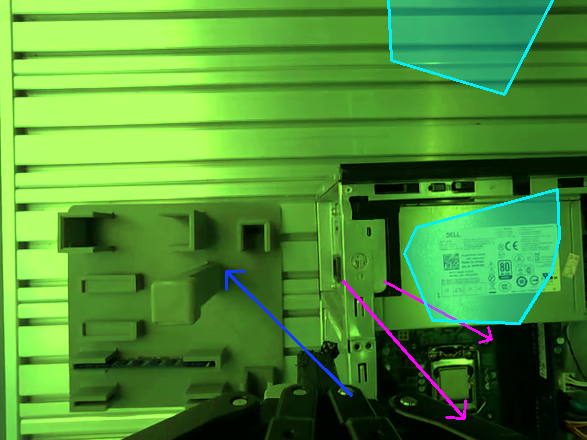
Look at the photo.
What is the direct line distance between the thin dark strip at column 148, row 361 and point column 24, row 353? 5.4 inches
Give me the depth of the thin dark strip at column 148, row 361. 14.0 inches
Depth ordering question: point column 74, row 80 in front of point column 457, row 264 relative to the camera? no
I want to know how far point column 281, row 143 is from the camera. 15.0 inches
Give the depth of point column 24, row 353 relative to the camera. 14.7 inches
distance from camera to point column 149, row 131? 14.9 inches
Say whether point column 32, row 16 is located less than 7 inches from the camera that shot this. no
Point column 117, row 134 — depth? 14.9 inches
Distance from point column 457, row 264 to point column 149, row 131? 12.6 inches
